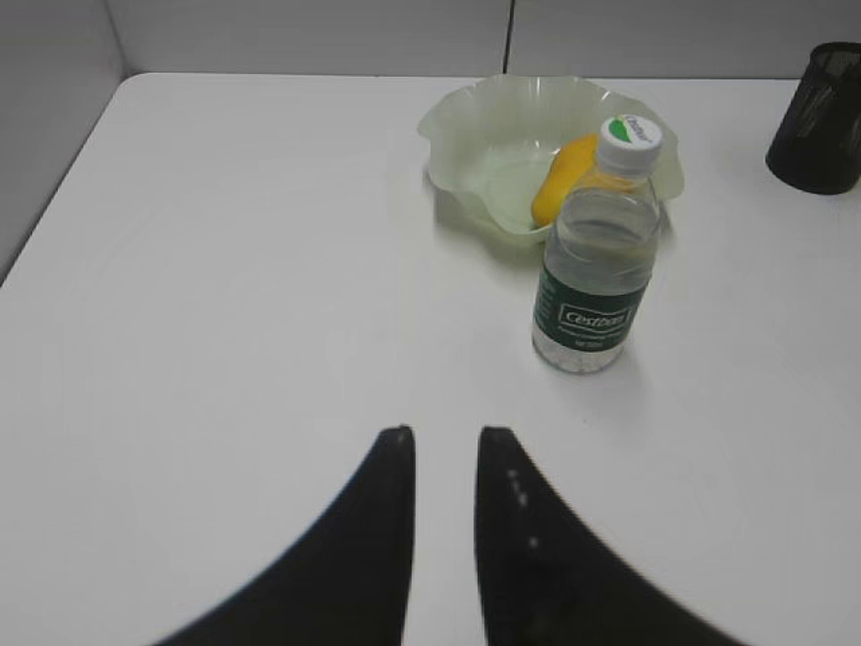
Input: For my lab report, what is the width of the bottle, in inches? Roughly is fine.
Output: 2 inches.
